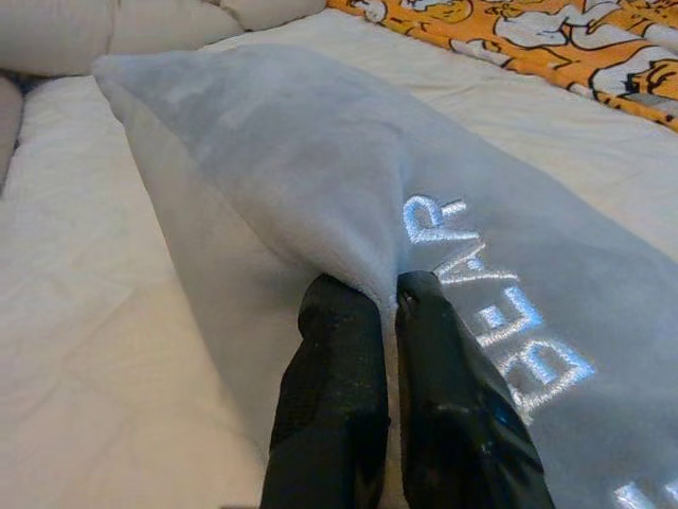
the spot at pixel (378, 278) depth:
3.2 inches
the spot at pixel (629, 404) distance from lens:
3.9 inches
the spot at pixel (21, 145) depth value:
25.3 inches
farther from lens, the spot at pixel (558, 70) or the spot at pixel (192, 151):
the spot at pixel (558, 70)
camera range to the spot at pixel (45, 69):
32.2 inches
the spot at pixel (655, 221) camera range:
16.1 inches
